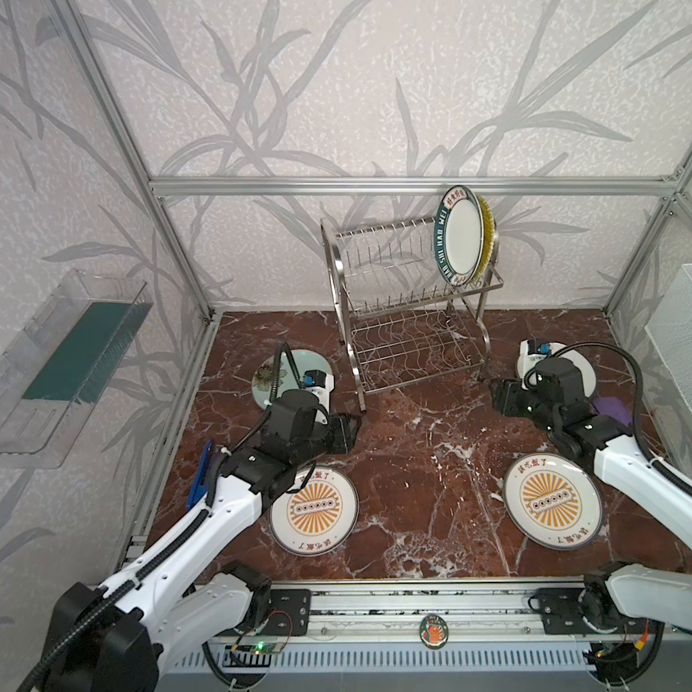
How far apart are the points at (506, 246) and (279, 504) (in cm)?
83.8
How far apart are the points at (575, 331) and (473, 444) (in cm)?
48.1
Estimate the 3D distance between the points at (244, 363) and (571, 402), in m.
0.819
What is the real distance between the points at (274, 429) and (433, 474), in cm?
43.4
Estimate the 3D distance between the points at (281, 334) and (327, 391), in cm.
50.3
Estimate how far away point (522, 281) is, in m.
1.231
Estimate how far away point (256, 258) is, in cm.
115.0
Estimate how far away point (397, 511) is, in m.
0.873
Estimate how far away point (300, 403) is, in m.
0.616
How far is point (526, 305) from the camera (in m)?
1.295
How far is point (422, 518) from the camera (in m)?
0.864
